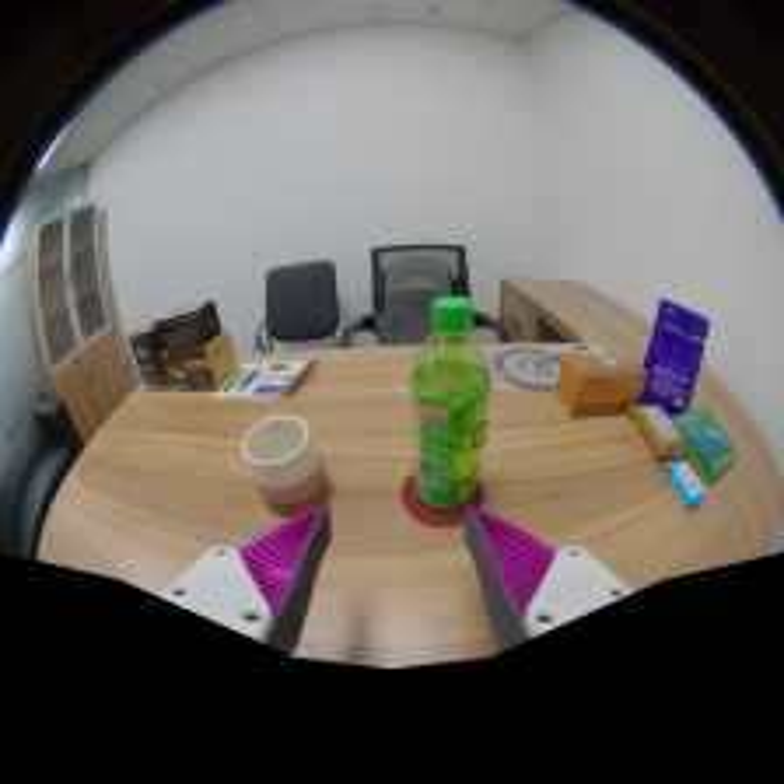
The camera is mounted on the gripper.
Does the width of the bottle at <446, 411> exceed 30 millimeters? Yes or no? yes
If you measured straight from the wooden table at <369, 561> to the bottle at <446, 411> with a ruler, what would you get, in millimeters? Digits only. 155
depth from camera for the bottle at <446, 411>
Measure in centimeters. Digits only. 22.8
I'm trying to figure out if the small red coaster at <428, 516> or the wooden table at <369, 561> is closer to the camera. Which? wooden table
